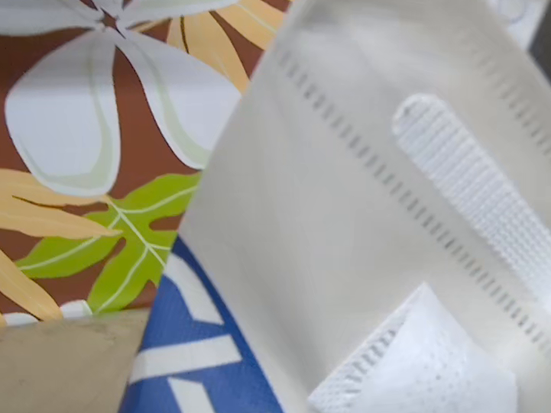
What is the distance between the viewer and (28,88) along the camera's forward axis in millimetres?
486

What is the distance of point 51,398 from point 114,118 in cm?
21.5

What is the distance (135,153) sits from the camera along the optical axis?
1.648 ft

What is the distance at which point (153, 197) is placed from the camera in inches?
20.20

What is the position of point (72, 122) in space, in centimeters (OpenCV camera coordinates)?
(-15.4, -5.8, 49.3)

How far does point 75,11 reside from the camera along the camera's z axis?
0.47 m

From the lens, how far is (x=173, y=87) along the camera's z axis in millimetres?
486

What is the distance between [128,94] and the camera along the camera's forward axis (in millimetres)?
487

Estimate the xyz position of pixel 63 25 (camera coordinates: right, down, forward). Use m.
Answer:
(-0.149, -0.123, 0.473)

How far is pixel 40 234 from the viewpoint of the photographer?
1.706 feet

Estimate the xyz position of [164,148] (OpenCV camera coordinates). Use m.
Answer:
(-0.087, -0.043, 0.501)

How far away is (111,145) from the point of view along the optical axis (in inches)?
19.67

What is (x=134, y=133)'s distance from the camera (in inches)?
19.57
